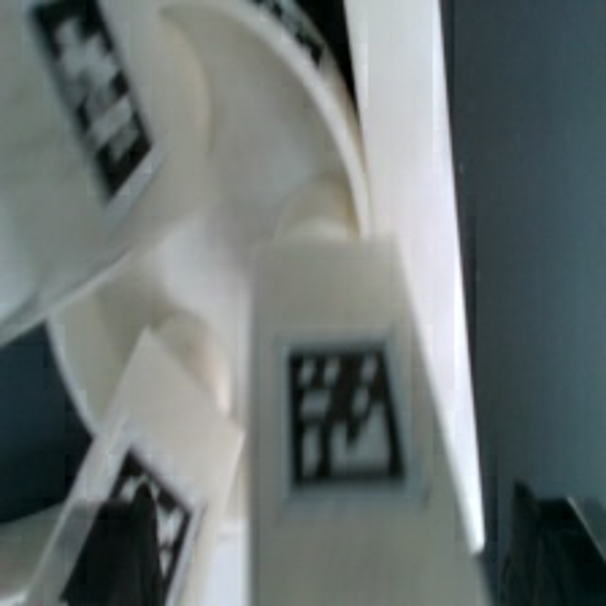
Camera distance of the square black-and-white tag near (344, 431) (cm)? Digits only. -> 7.6
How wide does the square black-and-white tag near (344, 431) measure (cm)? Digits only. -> 2.0
